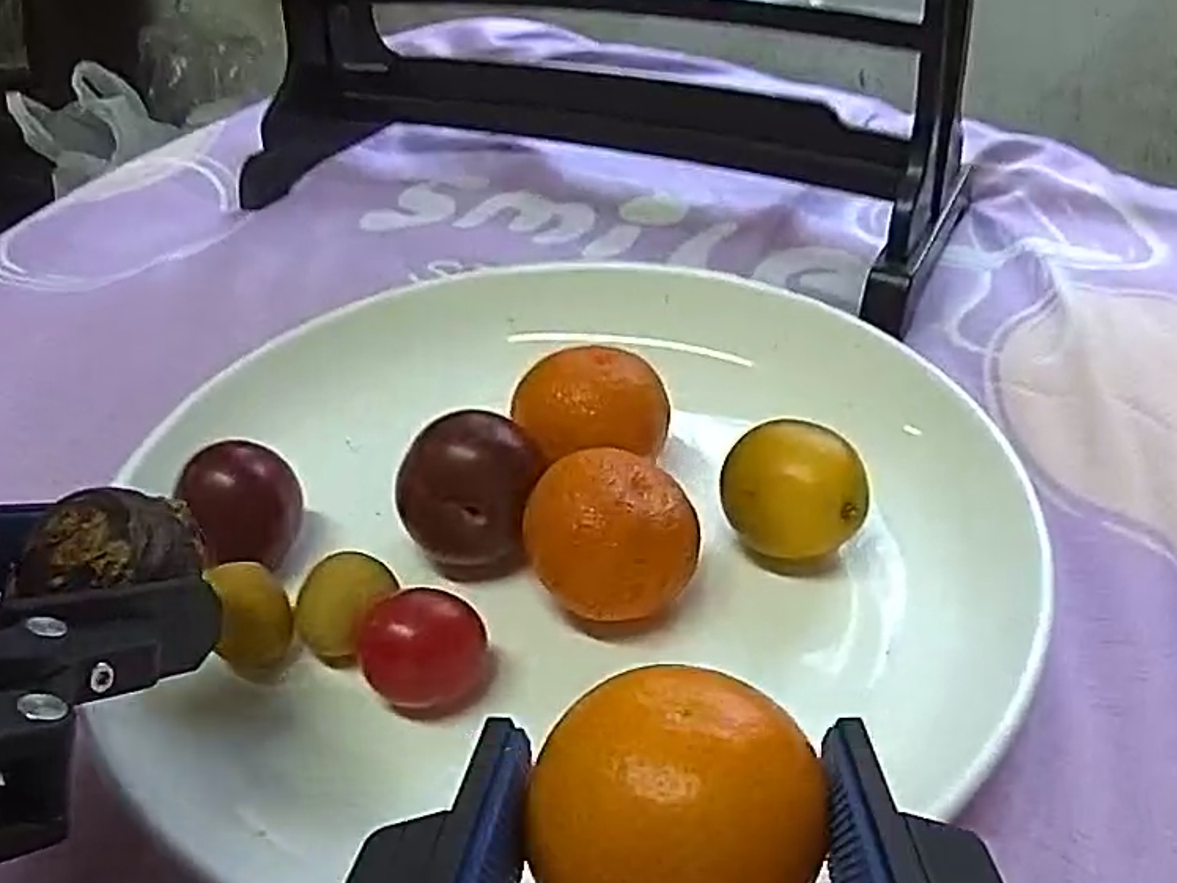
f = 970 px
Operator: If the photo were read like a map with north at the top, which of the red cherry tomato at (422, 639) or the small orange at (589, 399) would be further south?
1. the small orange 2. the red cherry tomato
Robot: 2. the red cherry tomato
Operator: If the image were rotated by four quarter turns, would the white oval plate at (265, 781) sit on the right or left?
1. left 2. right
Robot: 1. left
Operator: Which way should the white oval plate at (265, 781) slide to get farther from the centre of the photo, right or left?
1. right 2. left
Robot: 2. left
